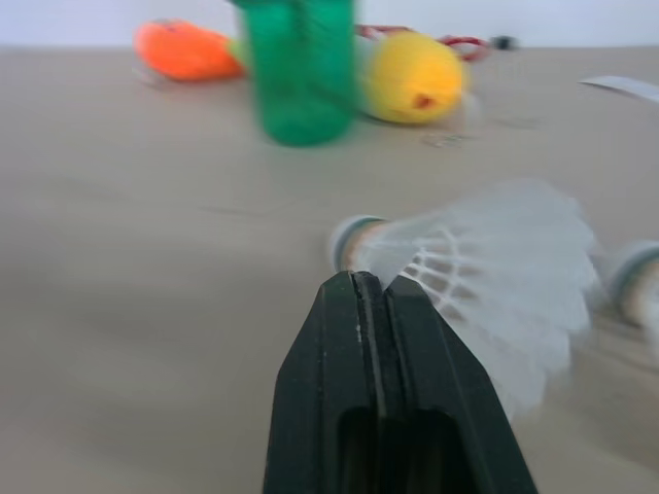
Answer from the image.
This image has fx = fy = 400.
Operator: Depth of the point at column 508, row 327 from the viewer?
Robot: It's about 12.2 cm away.
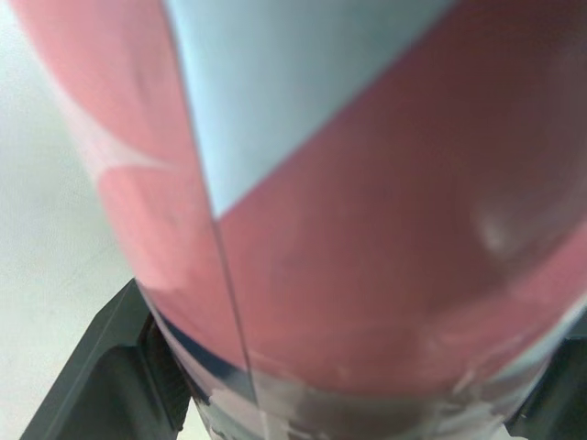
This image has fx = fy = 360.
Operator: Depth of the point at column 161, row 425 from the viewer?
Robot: It's about 6.7 cm away.
